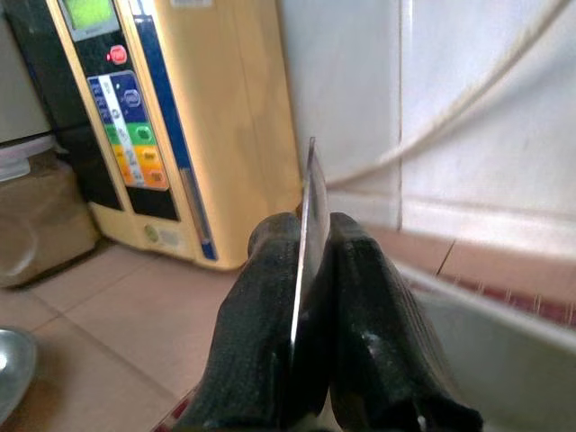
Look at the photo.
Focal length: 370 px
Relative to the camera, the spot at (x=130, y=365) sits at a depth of 10.4 in.
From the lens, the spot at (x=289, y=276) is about 2.5 in away.
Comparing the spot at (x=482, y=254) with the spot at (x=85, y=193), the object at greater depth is the spot at (x=85, y=193).
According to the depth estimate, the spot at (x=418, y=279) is 11.9 in from the camera.
